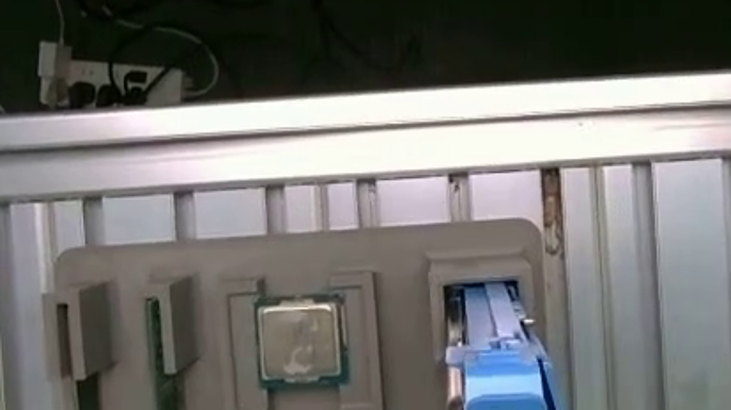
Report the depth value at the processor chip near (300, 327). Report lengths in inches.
Roughly 11.1 in from the viewpoint.

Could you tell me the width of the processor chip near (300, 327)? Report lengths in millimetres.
I'd put it at 34 mm.

